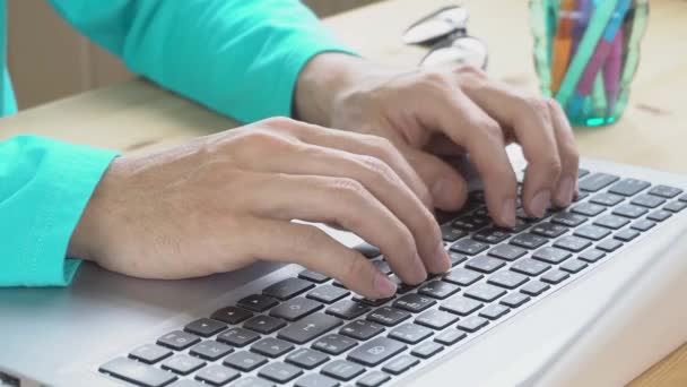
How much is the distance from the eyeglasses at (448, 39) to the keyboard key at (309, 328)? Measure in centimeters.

49.7 cm

